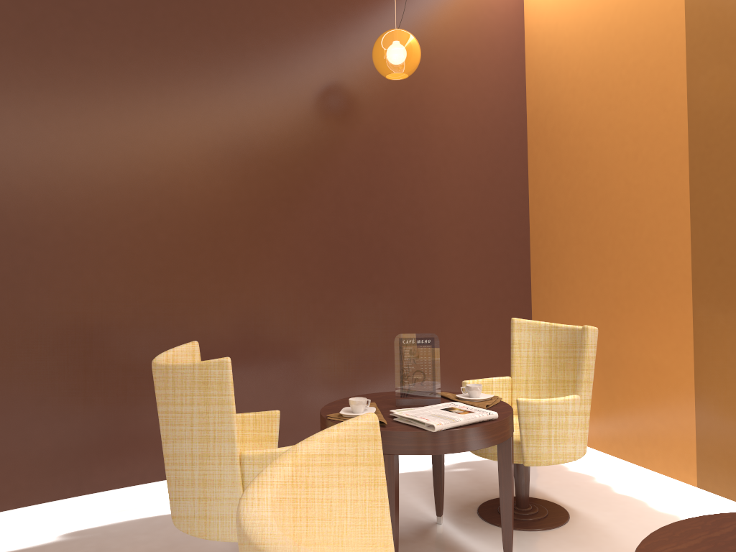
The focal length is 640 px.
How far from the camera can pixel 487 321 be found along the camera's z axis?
474cm

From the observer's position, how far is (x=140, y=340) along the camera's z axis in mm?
3741

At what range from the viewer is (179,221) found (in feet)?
12.7

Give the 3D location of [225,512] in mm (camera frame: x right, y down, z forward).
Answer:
(-507, 842, 2265)

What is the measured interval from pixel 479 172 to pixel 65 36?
2832 millimetres

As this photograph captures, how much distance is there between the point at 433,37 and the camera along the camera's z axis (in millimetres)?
4606

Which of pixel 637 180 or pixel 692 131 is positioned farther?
pixel 637 180

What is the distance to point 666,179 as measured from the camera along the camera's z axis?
3.59 meters

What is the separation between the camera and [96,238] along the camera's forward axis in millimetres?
3624

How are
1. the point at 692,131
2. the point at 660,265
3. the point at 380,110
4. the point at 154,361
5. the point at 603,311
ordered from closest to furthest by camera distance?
1. the point at 154,361
2. the point at 692,131
3. the point at 660,265
4. the point at 603,311
5. the point at 380,110

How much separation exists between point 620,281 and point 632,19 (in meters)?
1.58

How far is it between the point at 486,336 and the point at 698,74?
2218mm

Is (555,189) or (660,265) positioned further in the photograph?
(555,189)

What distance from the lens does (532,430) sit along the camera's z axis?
3052 mm

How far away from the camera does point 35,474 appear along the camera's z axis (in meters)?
3.44

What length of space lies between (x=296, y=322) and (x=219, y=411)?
1980 mm

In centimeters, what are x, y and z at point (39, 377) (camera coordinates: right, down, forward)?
(-178, 55, 345)

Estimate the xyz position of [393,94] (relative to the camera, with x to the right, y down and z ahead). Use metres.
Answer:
(0.18, -1.28, 4.49)

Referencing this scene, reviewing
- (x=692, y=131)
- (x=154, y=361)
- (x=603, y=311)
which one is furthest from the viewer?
(x=603, y=311)

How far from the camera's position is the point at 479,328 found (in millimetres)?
4714

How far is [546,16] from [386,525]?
4313mm

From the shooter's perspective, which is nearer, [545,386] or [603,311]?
[545,386]

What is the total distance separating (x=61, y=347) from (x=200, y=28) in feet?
6.81
